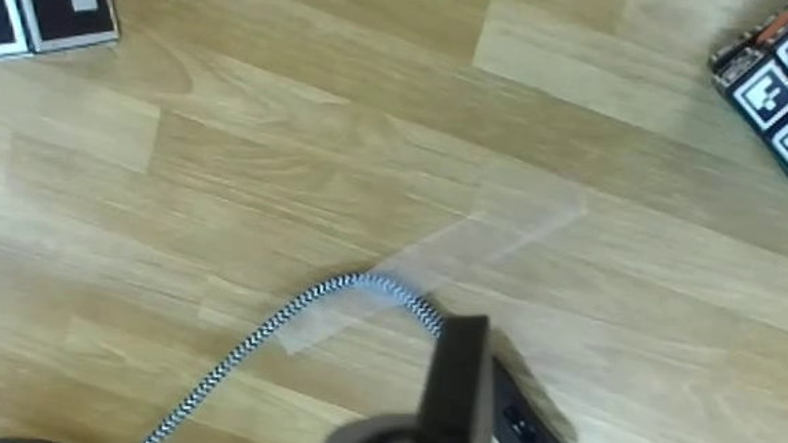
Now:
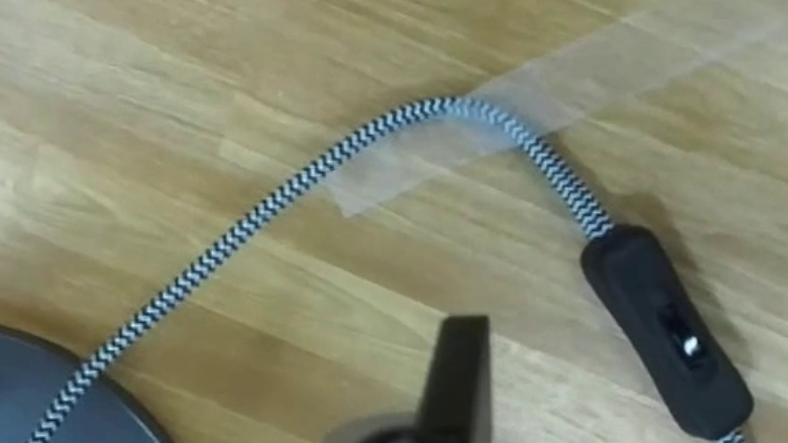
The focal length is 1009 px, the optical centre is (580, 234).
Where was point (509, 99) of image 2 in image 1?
[397, 272]
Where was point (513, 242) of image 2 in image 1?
[406, 365]
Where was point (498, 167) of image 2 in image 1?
[393, 316]
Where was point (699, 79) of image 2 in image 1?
[522, 253]
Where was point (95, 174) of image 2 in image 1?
[110, 333]
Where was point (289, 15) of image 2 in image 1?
[242, 223]
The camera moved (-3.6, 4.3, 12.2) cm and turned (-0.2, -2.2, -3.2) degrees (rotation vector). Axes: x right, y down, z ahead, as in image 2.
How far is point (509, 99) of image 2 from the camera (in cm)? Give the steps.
In image 1: (397, 272)
Lens distortion: small
With the camera's turn undone = (397, 272) rotated by (0.2, 2.2, 3.2) degrees = (435, 259)
Parallax in y = 259 - 99 = 160 px
Pixels from centre = 259 - 234 = 25 px
Depth = (focal length × move down - pixels from centre × move ahead) / parallax = (1009 × 4.3 - 25 × 12.2) / 160 = (4338.7 - 305) / 160 = 4033.7 / 160 = 25.2 cm
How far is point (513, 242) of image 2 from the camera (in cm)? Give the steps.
In image 1: (406, 365)
Lens distortion: small
With the camera's turn undone = (406, 365) rotated by (0.2, 2.2, 3.2) degrees = (439, 352)
Parallax in y = 352 - 242 = 110 px
Pixels from centre = 352 - 234 = 118 px
Depth = (focal length × move down - pixels from centre × move ahead) / parallax = (1009 × 4.3 - 118 × 12.2) / 110 = (4338.7 - 1439.6) / 110 = 2899.1 / 110 = 26.4 cm
